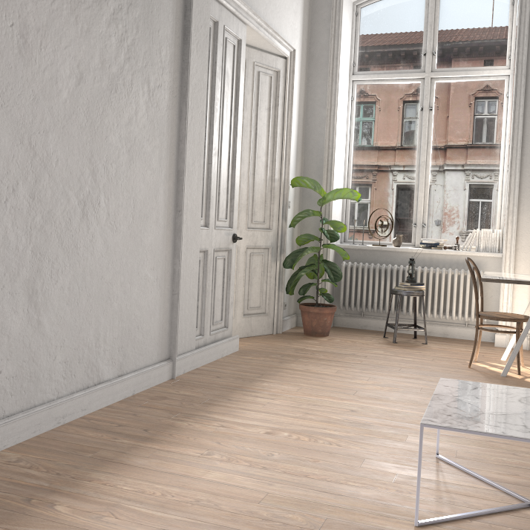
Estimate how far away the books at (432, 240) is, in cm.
720.4
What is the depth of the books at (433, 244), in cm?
720.5
